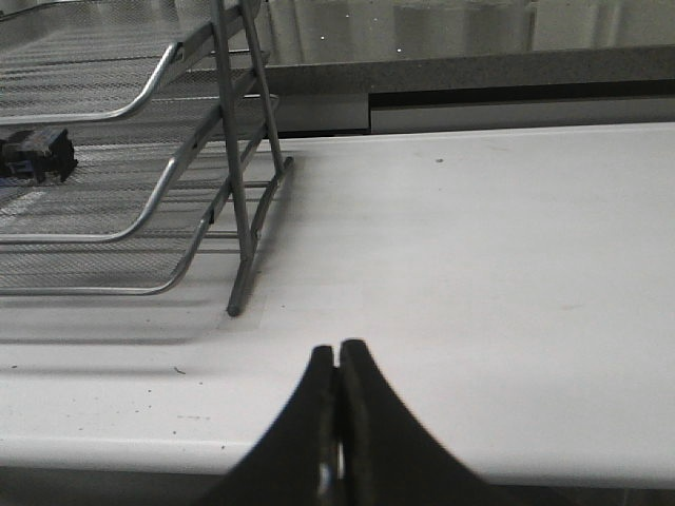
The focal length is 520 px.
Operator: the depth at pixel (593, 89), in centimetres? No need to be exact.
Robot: Approximately 64 centimetres.
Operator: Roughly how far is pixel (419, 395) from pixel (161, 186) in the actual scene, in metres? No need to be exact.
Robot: Looks like 0.20 metres.
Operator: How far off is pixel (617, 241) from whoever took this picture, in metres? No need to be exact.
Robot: Looks like 0.44 metres.
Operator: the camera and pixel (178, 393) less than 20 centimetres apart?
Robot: nope
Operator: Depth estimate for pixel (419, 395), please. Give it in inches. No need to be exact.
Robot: Roughly 12 inches.
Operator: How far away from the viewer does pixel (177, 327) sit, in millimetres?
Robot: I'd estimate 385 millimetres.
